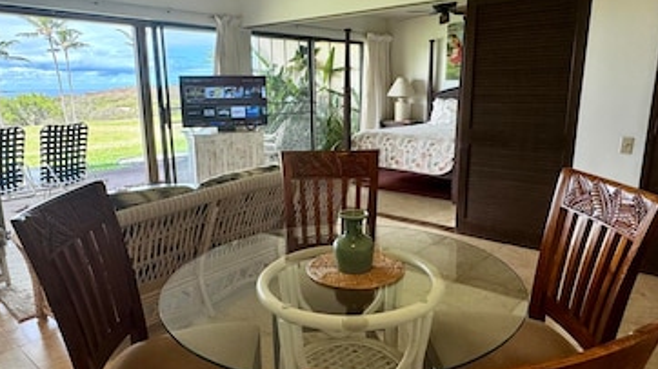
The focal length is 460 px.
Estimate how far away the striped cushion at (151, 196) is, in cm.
207.2
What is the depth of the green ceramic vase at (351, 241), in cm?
149.8
